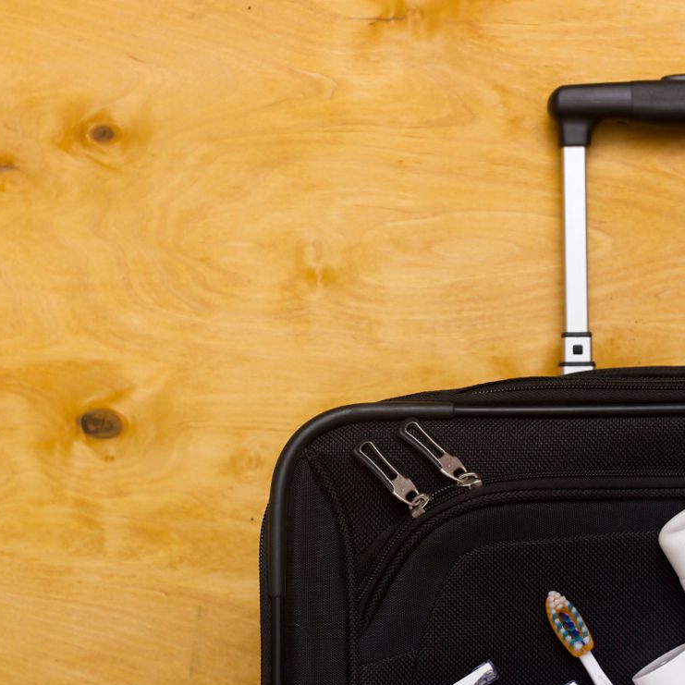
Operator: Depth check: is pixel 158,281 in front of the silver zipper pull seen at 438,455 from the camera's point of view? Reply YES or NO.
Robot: NO
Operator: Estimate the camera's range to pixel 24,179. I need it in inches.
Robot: The depth is 23in.
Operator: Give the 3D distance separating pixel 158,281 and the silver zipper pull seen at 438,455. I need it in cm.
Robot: It's about 21cm.
